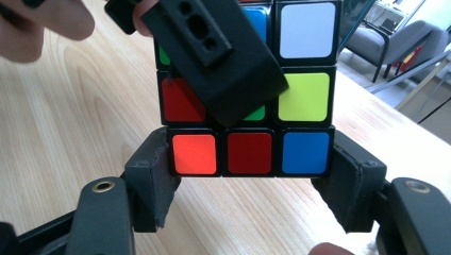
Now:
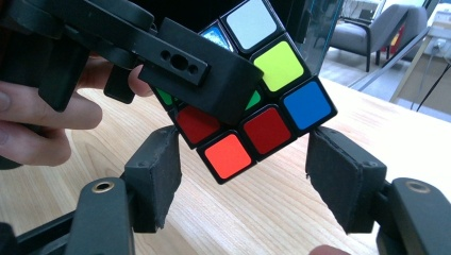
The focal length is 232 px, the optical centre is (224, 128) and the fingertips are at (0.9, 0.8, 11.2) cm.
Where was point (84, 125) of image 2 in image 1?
[71, 33]
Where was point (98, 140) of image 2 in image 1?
[93, 67]
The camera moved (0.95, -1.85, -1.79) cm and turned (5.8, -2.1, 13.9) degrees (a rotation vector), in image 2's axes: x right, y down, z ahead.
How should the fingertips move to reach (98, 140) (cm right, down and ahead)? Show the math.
Match in image 1: (93, 67)
Lens distortion: small
Without the rotation = (93, 67) rotated by (-5.8, 2.1, -13.9) degrees = (98, 123)
Disparity in y = 123 − 140 = -17 px
Pixels from centre = 123 − 128 = -5 px
Depth = (focal length × move down − pixels from centre × move ahead) ÷ disparity = (232 × (-1.85) − (-5) × (-1.79)) ÷ (-17) = (-429.2 − 8.95) ÷ (-17) = -438.15 ÷ (-17) = 25.8 cm
Right of the camera = (x − centre x) × depth ÷ focal length = (98 − 224) × 25.8 ÷ 232 = -14.0 cm
Down from the camera = (y − centre y) × depth ÷ focal length = (140 − 128) × 25.8 ÷ 232 = 1.3 cm
Offset = (right, down, depth) − fingertips = (-14.0, 1.3, 25.8) − (0.9, 0.8, 11.2) = (-14.9, 0.5, 14.6) cm
If I closed now, would that point be between the fingertips? no
